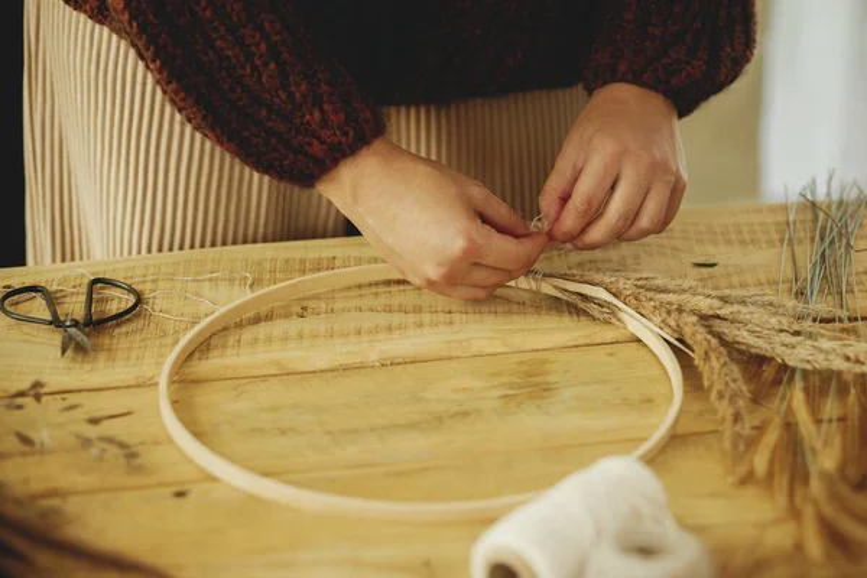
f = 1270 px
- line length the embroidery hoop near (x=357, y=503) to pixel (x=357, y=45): 42.8cm.
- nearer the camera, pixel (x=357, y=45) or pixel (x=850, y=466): Pixel (x=850, y=466).
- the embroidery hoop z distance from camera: 69.3cm.
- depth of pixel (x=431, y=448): 75.1cm.
